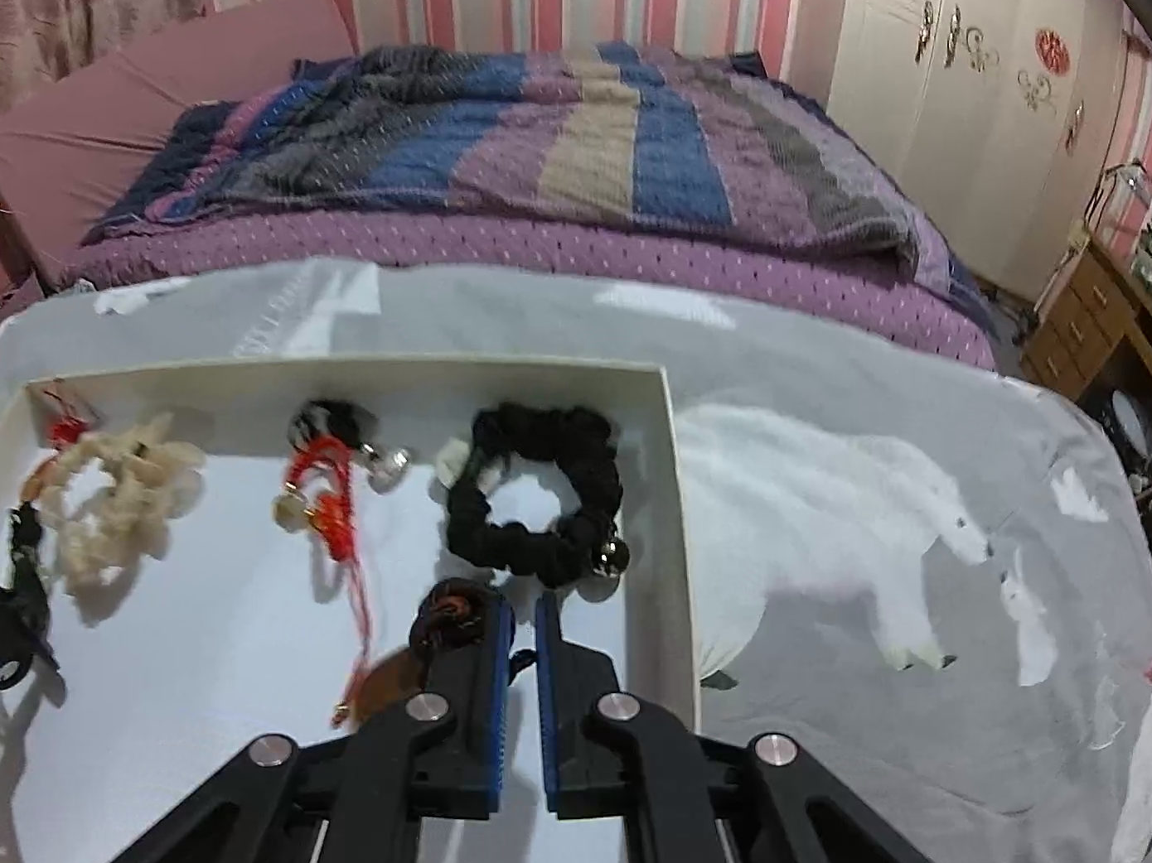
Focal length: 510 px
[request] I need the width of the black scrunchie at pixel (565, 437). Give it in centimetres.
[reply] 5.6
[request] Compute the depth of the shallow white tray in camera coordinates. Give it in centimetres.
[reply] 14.8
